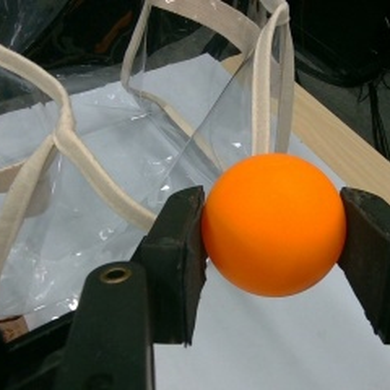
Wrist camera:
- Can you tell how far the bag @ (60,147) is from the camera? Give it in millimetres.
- 151 mm.
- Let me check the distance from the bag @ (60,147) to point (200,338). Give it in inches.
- 7.8 in.
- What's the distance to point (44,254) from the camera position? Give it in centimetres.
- 32.6 cm.
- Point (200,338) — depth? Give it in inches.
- 11.2 in.
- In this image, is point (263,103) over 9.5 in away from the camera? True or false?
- False.
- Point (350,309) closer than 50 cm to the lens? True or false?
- True.
